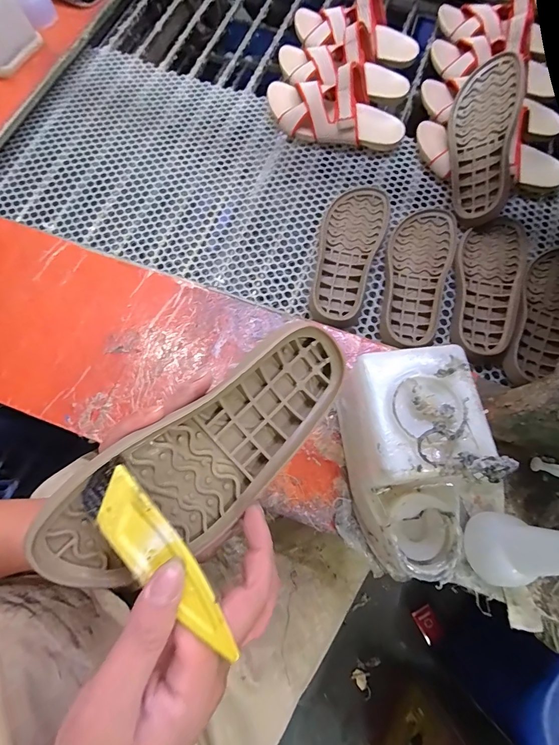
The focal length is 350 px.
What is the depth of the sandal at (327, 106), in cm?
59.5
